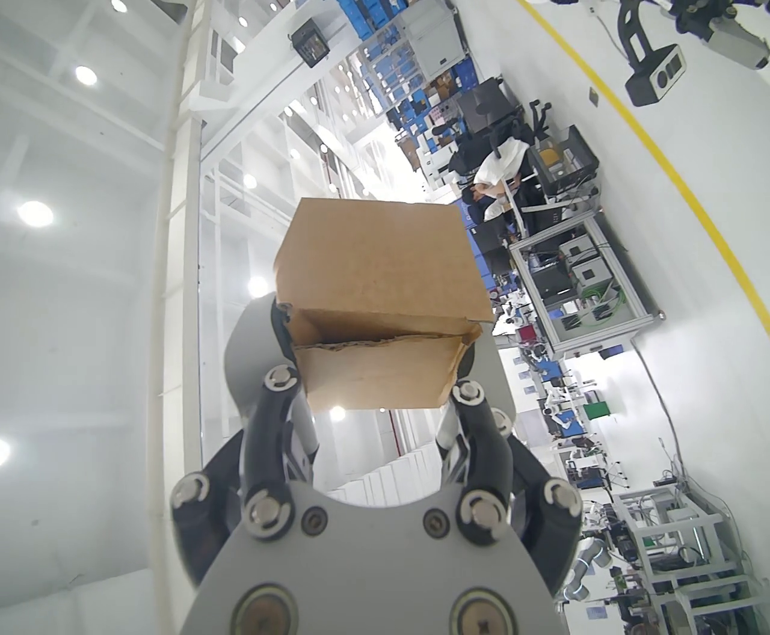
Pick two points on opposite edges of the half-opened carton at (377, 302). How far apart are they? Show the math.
Actual size ~ 7.4 cm
Edge pixels: (280, 305), (488, 300)
Size in the image = sqrt((488 - 280)**2 + (305 - 300)**2) = 208 px
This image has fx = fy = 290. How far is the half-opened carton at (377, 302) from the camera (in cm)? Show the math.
Depth = focal length * actual size / size in the image = 290 * 7.4 / 208 = 10.3 cm
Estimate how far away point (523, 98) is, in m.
3.484
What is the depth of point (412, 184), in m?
7.603
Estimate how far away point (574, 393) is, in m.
6.432
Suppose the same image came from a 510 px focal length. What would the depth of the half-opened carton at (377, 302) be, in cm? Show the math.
Depth = focal length * actual size / size in the image = 510 * 7.4 / 208 = 18.1 cm
